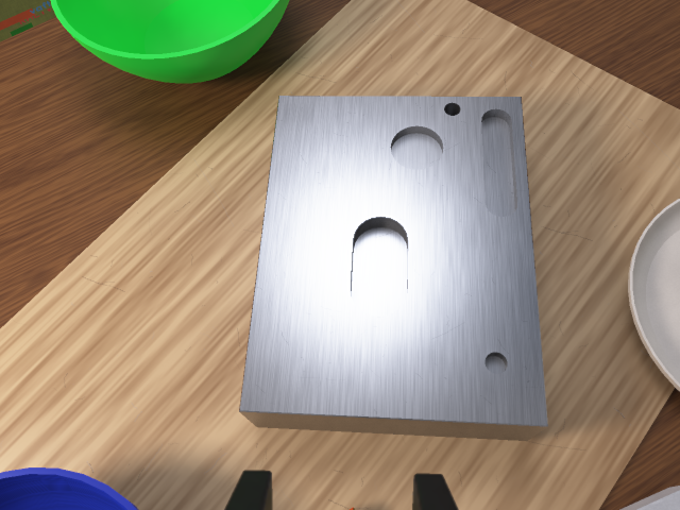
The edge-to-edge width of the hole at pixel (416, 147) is 31mm.
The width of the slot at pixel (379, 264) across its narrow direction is 31mm.
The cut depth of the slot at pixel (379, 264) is 13mm.
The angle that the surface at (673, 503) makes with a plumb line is 88 deg.
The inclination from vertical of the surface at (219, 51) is 11 deg.
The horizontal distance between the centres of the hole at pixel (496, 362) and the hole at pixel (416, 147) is 136mm.
